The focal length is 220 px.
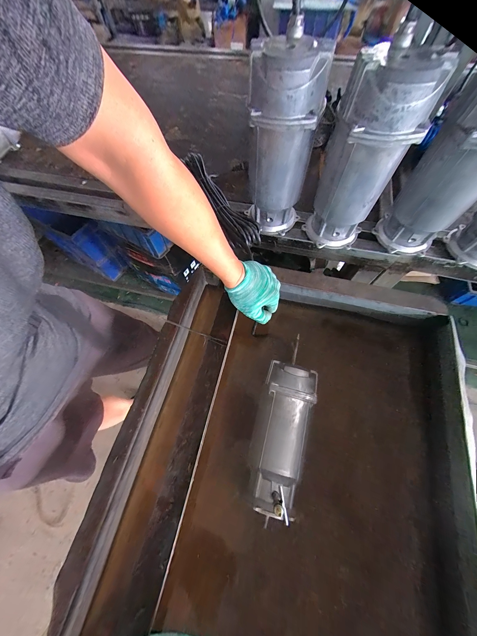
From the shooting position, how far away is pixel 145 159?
0.693 ft

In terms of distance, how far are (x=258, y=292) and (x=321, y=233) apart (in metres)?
0.25

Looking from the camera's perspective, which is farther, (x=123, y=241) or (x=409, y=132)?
(x=123, y=241)

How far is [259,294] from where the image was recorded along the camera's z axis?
408 mm

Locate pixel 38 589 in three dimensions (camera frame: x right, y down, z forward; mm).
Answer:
(-812, 1104, 885)

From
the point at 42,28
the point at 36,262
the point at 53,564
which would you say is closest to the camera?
the point at 42,28

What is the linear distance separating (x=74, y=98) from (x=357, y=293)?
51.4cm

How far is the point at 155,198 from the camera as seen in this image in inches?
9.49

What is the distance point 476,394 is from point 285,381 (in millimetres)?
1306

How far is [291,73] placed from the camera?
0.31 m

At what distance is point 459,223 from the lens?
0.55m

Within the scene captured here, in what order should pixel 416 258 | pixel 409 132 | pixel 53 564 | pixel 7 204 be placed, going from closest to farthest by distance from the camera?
pixel 7 204
pixel 409 132
pixel 416 258
pixel 53 564

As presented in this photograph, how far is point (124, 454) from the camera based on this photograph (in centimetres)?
37.6

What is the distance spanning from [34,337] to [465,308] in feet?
6.67

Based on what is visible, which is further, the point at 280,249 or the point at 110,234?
the point at 110,234

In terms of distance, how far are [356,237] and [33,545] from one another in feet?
5.73

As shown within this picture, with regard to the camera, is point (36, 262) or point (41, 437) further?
point (41, 437)

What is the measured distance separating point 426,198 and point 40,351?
70.8cm

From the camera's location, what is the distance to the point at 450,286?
4.137ft

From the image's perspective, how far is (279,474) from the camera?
17.06 inches

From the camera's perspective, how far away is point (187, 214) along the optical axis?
0.27 meters

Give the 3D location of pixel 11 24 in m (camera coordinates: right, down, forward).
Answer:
(-0.135, -0.175, 0.130)

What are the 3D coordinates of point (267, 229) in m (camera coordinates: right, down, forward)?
(0.072, -0.225, 0.552)
